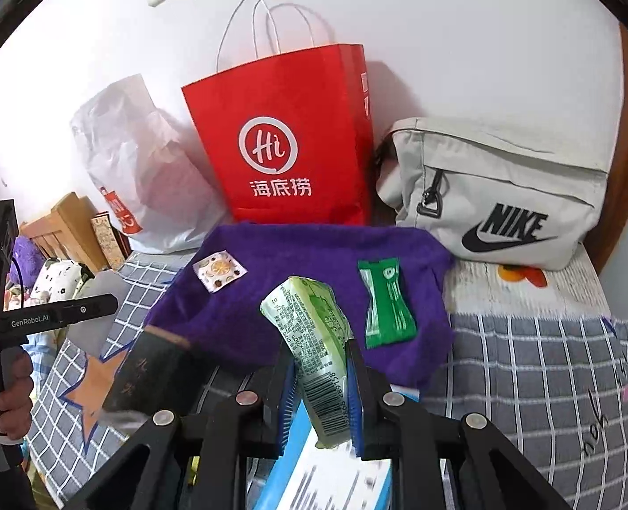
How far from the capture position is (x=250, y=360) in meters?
0.25

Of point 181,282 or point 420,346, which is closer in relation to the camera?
point 420,346

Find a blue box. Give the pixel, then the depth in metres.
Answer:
(328,499), 0.129 metres

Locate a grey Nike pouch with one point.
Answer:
(501,197)

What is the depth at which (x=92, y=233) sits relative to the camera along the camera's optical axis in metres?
0.74

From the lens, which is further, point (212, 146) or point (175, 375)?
point (212, 146)

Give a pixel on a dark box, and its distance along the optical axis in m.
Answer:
[146, 370], 0.224 m

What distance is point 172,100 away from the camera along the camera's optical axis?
0.42 meters

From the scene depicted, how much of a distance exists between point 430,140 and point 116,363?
0.52 metres

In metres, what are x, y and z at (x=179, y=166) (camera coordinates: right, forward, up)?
(-0.221, 0.395, 0.149)

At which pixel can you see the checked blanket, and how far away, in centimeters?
[536,375], 19.9 centimeters

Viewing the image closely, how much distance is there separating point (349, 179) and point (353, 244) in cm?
9.0

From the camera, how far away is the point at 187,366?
0.807 feet

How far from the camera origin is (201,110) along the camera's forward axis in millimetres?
321

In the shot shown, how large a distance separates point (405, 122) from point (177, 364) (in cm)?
37.2

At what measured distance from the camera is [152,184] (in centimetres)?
35.5

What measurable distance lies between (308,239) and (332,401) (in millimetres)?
305

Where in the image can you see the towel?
(297, 259)

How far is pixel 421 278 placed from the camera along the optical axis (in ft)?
0.98

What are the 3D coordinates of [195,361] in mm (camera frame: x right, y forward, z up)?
(-129, 257, -112)

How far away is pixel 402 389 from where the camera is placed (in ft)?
0.59

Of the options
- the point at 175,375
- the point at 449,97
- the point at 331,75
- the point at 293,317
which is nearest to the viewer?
the point at 293,317

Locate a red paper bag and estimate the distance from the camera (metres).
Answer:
[288,140], 0.321 metres
